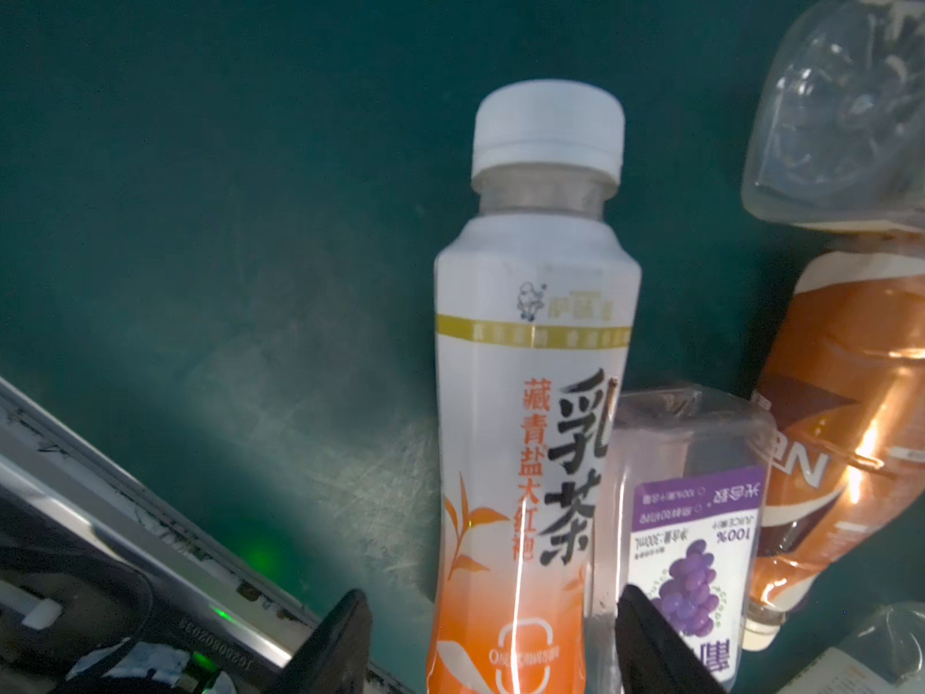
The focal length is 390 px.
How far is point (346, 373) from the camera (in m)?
0.14
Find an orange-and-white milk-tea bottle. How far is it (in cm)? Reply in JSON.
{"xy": [539, 278], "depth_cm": 9.7}
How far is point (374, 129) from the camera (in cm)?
12.3
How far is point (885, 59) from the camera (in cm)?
10.8
